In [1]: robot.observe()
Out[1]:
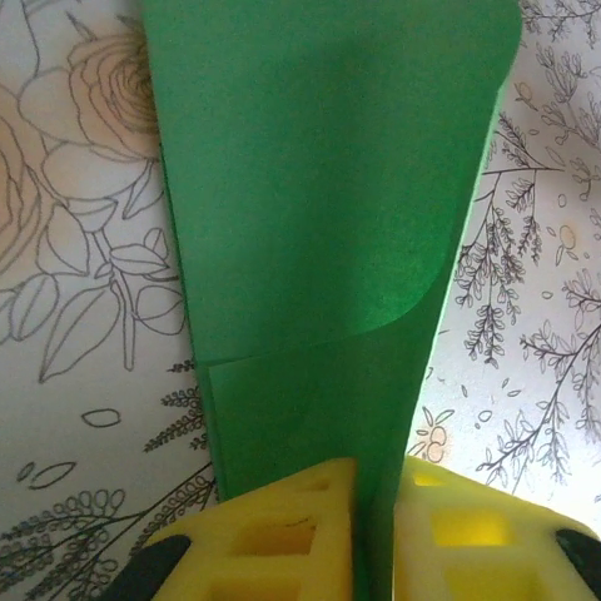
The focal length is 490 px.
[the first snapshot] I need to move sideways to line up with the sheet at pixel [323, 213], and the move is 0.4in to the left.
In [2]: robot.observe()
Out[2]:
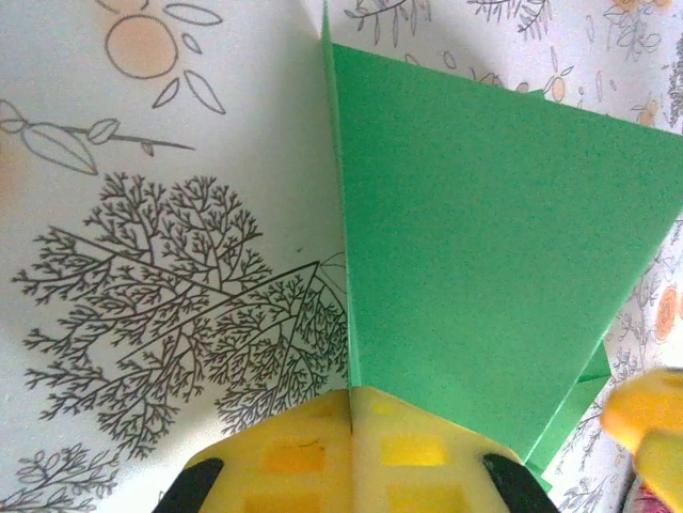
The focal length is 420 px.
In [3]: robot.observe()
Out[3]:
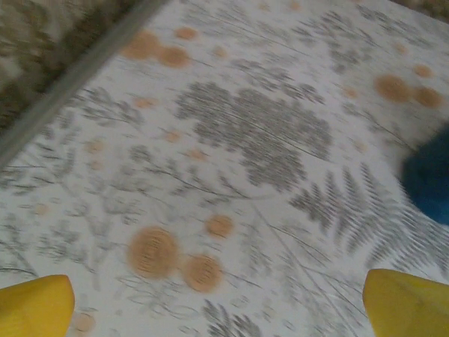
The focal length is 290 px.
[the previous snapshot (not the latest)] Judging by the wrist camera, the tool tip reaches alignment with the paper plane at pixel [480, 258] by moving up.
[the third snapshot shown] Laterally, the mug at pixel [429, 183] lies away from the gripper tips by 7.0in to the right.
